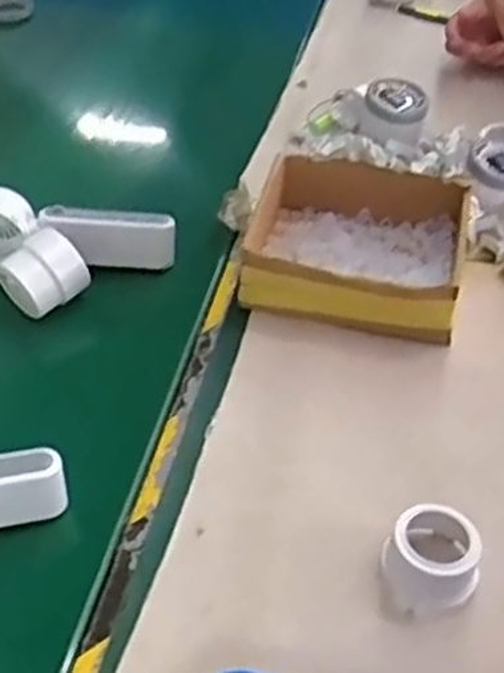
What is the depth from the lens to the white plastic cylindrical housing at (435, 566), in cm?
45.9
